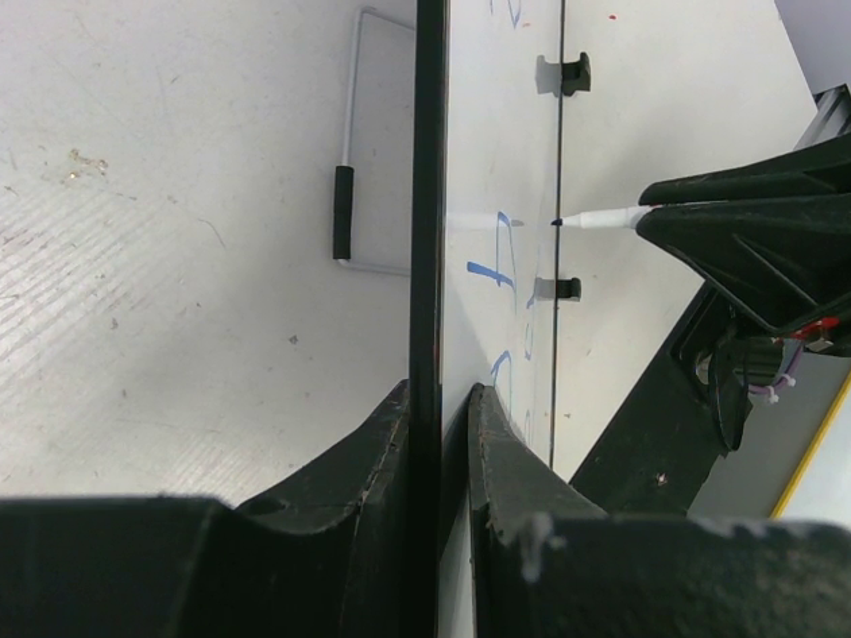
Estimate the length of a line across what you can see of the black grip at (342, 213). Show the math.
Physical span: about 5.3 cm
Endpoints: (341, 259), (344, 166)
Span in pixels = sqrt((344 - 341)^2 + (259 - 166)^2) = 93 px
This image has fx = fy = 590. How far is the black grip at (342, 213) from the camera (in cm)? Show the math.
Depth = focal length * physical span / span in pixels = 590 * 5.3 / 93 = 33.6 cm
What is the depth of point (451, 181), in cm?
11.4
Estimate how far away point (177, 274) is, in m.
0.287
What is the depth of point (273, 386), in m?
0.314
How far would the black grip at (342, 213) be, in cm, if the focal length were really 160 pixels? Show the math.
Depth = focal length * physical span / span in pixels = 160 * 5.3 / 93 = 9.1 cm
